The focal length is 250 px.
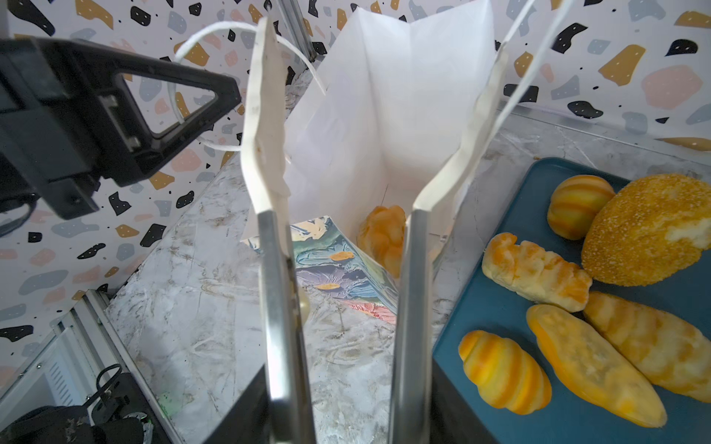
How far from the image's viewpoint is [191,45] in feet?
0.51

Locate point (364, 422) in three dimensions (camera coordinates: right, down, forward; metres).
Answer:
(0.019, 0.241, 0.316)

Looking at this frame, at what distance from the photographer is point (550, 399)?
0.27m

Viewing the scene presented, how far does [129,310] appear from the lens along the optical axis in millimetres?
476

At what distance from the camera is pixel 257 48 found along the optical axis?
100 mm

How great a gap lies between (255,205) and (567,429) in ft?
1.27

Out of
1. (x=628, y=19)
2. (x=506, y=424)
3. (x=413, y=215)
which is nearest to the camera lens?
(x=413, y=215)

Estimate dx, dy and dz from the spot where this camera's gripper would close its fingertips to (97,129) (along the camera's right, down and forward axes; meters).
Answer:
(-0.129, -0.094, 0.034)

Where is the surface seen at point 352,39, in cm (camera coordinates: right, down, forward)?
(0.2, -14.6, 21.5)

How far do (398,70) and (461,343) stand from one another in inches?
11.85

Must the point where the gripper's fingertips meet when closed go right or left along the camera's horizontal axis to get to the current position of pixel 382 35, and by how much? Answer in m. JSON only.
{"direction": "right", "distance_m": 0.028}

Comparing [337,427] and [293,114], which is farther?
[337,427]

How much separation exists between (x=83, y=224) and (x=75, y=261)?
0.244 ft

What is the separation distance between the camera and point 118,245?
0.53 metres

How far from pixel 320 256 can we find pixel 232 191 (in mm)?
421

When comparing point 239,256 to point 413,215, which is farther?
point 239,256

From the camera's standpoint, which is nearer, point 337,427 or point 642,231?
point 642,231

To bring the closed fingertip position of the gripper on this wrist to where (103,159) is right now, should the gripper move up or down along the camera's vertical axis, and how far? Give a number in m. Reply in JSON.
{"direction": "up", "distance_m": 0.081}

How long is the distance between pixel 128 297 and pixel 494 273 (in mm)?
646

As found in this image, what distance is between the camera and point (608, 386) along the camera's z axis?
24.6cm

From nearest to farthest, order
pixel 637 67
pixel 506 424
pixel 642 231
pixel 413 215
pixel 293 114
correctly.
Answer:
pixel 413 215 → pixel 293 114 → pixel 642 231 → pixel 506 424 → pixel 637 67

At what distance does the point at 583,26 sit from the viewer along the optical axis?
13.66 inches

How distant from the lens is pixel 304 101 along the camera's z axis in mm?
196

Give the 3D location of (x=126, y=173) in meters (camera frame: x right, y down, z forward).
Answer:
(-0.128, -0.025, 0.142)

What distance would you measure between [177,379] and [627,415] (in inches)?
22.41

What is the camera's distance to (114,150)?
0.14 metres

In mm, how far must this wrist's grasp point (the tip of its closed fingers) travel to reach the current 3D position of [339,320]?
295
